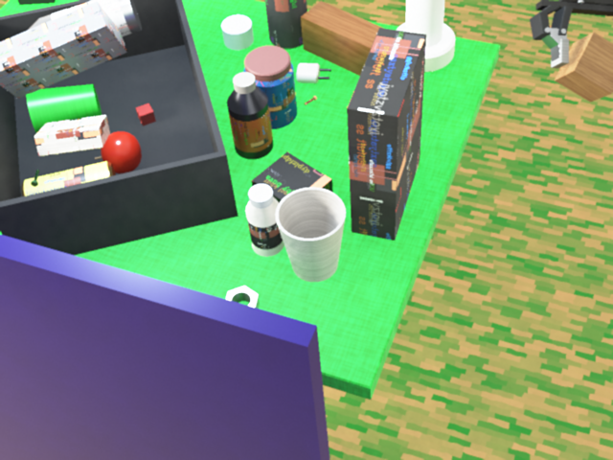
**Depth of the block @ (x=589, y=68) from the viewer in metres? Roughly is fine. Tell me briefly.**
Approximately 0.8 m.

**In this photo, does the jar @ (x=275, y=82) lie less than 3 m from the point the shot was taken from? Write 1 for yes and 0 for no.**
1

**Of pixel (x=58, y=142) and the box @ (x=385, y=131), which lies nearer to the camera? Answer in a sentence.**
The box @ (x=385, y=131) is nearer.

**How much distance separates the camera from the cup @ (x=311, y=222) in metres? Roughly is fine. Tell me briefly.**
Approximately 1.1 m.

